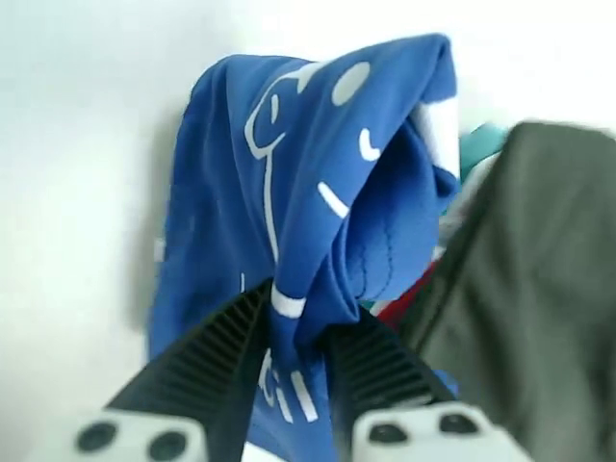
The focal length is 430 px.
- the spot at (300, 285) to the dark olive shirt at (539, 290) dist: 0.13 meters.
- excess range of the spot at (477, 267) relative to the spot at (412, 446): 0.11 meters.
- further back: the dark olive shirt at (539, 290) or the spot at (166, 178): The spot at (166, 178).
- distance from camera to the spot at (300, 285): 0.10 meters.
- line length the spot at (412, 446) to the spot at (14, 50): 0.27 meters.
